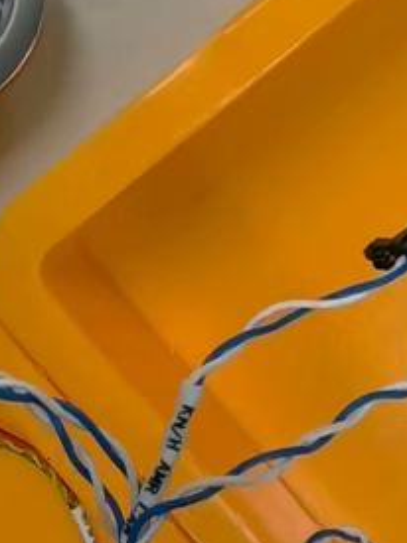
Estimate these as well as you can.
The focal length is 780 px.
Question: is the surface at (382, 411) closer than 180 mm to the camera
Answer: No.

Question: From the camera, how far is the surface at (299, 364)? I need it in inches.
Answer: 11.3

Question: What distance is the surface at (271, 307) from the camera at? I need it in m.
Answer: 0.281

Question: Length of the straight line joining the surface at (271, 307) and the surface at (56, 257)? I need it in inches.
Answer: 3.7

